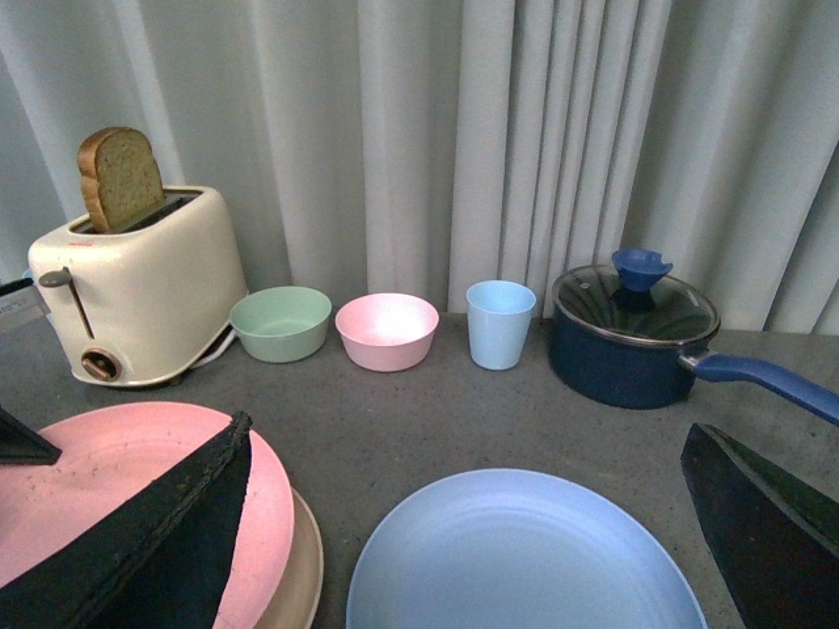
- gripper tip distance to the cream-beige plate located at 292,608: 28.6 cm.
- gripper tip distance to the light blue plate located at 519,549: 32.5 cm.
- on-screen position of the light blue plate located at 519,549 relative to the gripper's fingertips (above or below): Below.
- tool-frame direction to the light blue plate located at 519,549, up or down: Down.
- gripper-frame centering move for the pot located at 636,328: Right 19.9 cm, down 18.7 cm.
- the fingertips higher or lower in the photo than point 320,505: Higher.
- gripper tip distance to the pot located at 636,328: 44.7 cm.
